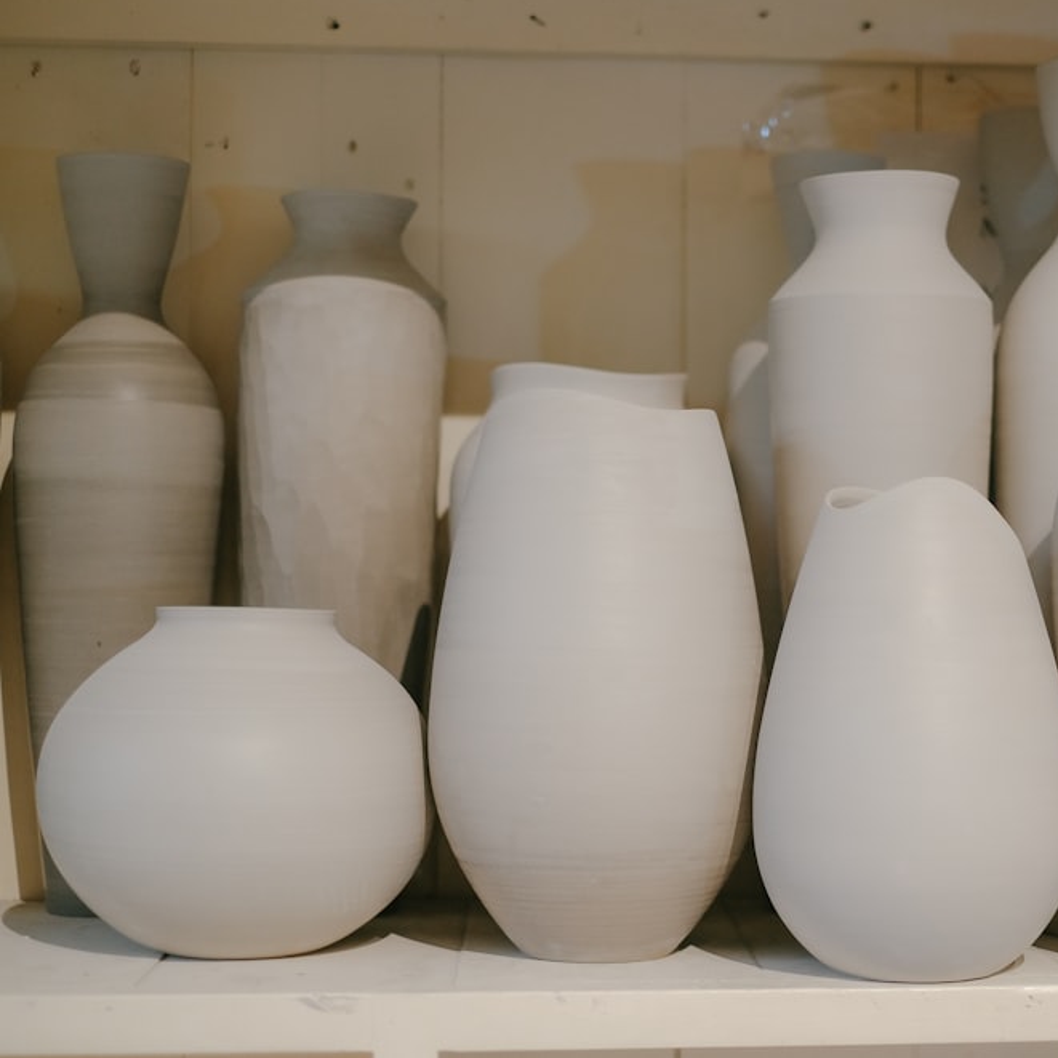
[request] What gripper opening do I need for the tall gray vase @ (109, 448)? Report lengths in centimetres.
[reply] 9.9 centimetres
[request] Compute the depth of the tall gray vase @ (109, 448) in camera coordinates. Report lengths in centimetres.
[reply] 130.9 centimetres
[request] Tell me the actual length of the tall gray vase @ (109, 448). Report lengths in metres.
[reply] 0.379 metres
